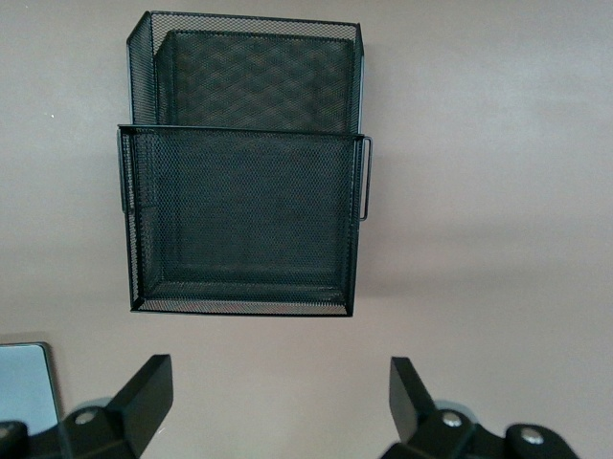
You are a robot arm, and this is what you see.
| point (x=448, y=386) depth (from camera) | 60.2cm |
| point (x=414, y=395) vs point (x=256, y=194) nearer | point (x=414, y=395) |
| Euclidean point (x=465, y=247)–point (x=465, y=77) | 24.2cm |
